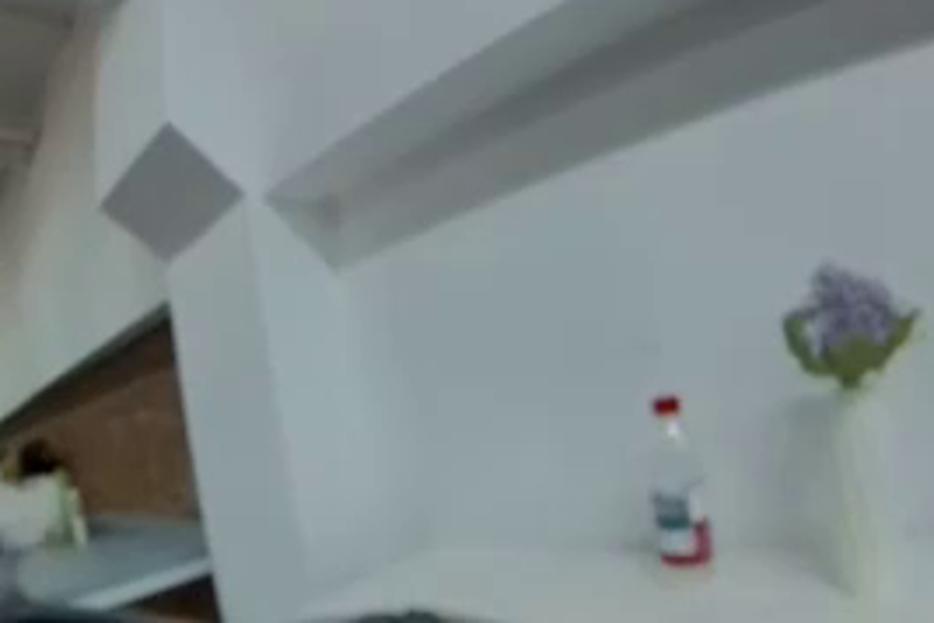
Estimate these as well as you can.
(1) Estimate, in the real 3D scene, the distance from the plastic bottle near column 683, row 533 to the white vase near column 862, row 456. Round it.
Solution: It comes to 20 cm.
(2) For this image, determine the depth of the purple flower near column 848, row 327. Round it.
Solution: Approximately 38 cm.
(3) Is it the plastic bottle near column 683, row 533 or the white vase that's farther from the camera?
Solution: It would be the plastic bottle.
